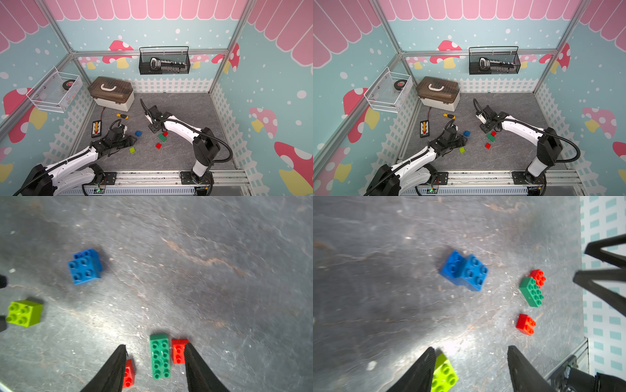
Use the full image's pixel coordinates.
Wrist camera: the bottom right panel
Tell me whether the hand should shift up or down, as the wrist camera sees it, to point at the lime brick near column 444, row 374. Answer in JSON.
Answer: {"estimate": "down"}
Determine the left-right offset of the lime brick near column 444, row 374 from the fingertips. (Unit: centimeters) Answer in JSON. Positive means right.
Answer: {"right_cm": -3.0}
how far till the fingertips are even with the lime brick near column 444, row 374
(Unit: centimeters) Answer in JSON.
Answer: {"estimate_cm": 1.1}
